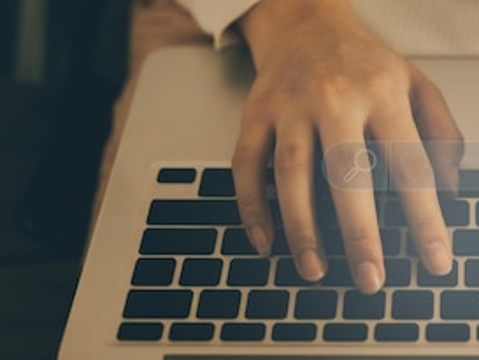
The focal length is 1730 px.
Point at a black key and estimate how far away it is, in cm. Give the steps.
Pixel: (192, 211)
Opposite edges: (150, 211), (239, 215)
Size in pixels = sqrt((239 - 150)^2 + (215 - 211)^2) = 89 px
Actual size: about 3.9 cm
Distance = focal length * actual size / size in pixels = 1730 * 3.9 / 89 = 75.8 cm
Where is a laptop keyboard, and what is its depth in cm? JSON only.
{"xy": [474, 294], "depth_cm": 71.3}
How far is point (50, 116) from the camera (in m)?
0.95
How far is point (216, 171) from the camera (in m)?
0.77
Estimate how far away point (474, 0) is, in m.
0.88
